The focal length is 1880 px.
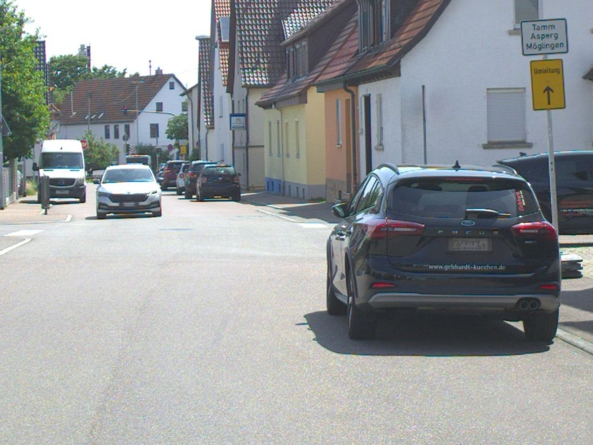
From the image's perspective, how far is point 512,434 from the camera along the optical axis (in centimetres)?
1077

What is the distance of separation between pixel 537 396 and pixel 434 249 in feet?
9.75

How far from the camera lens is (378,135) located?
53.7 meters

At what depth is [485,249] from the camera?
50.6ft

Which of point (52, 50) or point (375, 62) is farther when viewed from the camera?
point (52, 50)

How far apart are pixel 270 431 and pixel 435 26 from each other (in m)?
37.9

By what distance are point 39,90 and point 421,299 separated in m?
60.9

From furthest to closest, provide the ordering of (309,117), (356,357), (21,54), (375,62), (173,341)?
(21,54) > (309,117) > (375,62) > (173,341) > (356,357)

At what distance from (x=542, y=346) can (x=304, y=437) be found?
5746 mm

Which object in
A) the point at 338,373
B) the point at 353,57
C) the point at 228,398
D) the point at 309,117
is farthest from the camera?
the point at 309,117

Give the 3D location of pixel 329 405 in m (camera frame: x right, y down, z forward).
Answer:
(0.21, 1.15, 11.92)

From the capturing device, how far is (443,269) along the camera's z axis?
50.0ft

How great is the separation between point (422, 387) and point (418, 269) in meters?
2.52

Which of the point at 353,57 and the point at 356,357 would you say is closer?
the point at 356,357

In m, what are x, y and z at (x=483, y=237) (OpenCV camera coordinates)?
(1.52, 0.12, 15.29)

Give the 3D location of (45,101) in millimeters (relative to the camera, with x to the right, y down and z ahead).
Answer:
(-10110, -4829, 75534)

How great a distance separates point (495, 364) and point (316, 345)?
188cm

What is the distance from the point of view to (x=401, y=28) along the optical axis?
5299 centimetres

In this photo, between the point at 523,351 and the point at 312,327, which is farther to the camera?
the point at 312,327

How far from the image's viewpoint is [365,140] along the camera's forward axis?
5627 cm

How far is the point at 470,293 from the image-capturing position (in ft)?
50.1

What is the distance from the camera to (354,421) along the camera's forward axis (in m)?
11.3

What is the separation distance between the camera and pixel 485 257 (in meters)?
15.4
